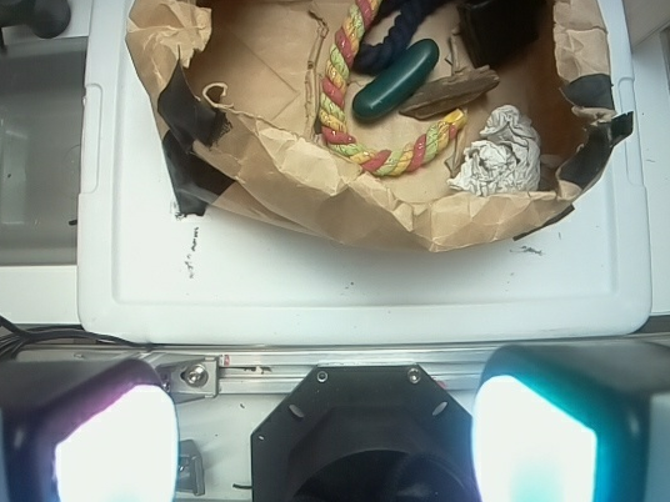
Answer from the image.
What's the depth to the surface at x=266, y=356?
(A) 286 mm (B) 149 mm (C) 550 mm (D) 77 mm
A
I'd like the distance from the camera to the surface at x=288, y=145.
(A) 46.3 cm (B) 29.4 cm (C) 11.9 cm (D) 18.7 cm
D
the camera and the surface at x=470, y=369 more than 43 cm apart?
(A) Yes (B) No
B
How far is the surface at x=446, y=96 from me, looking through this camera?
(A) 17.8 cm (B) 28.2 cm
B
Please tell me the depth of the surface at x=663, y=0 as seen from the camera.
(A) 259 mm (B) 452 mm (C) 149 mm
A
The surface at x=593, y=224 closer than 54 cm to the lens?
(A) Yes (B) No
A
